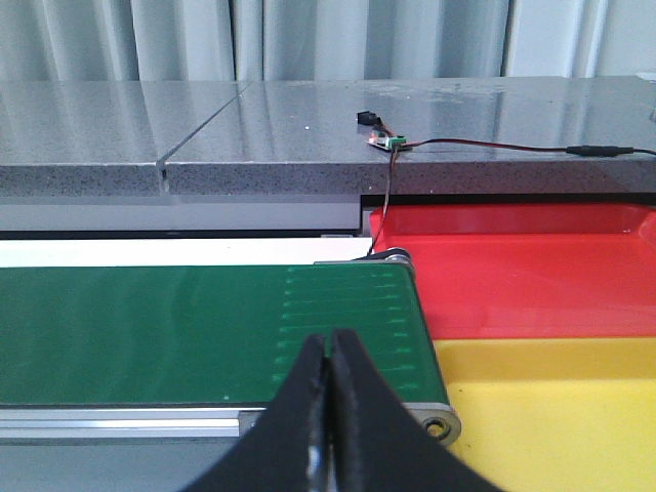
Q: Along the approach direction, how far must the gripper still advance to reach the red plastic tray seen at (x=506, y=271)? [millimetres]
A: 379 millimetres
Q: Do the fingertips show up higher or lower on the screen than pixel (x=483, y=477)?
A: higher
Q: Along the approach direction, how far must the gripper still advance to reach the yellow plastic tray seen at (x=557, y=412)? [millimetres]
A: 184 millimetres
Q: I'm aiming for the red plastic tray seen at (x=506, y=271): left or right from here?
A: right
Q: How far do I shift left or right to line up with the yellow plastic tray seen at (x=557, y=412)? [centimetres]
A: 15.3 centimetres to the right
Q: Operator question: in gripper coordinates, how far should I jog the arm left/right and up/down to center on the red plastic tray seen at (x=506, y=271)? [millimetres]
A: 181 millimetres to the right, 148 millimetres down
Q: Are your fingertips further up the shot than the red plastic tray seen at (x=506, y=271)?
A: no
